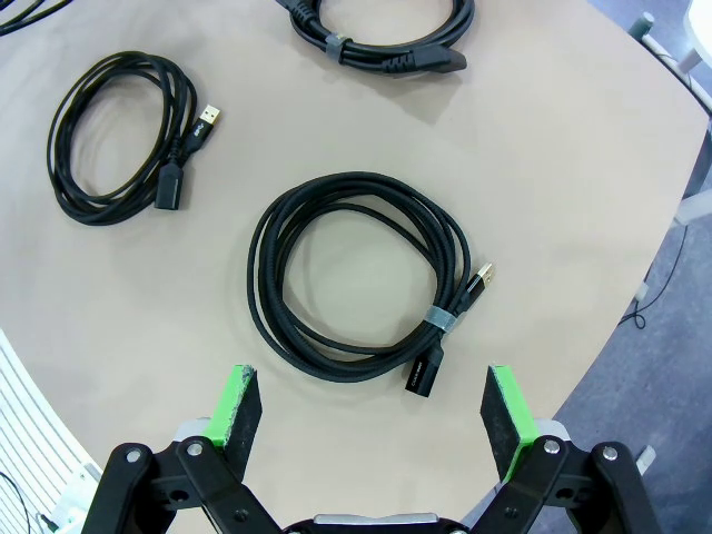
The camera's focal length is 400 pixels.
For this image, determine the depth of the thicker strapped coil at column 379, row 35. 27.6 cm
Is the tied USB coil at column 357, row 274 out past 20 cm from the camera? Yes
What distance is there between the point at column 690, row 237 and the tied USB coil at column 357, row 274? 144.4 cm
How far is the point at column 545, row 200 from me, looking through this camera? 25.7 cm
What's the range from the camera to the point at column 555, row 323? 25.0 cm
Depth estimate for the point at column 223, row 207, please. 27.1 cm
